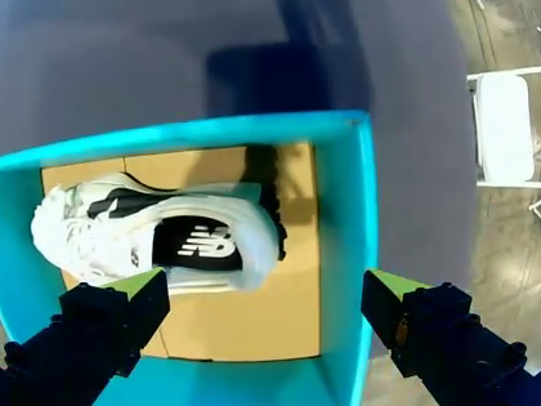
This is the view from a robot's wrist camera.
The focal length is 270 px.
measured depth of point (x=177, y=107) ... 10.6 inches.
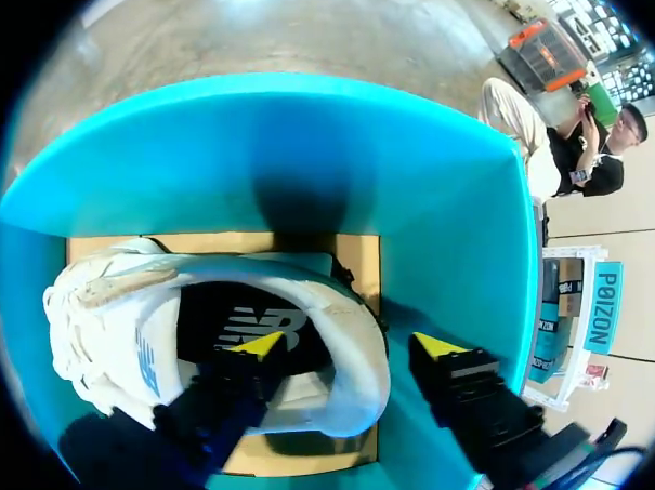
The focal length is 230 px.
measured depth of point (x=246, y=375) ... 2.7 inches.
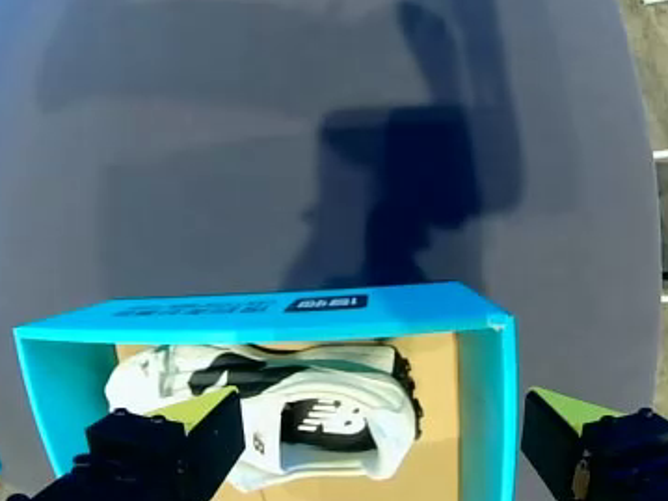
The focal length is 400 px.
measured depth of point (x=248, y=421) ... 10.0 inches.
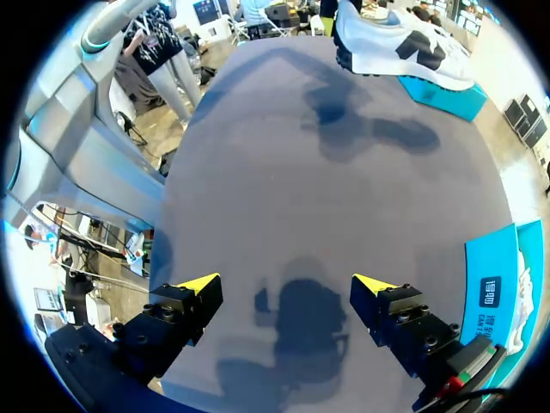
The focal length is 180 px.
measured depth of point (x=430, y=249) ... 9.4 inches.
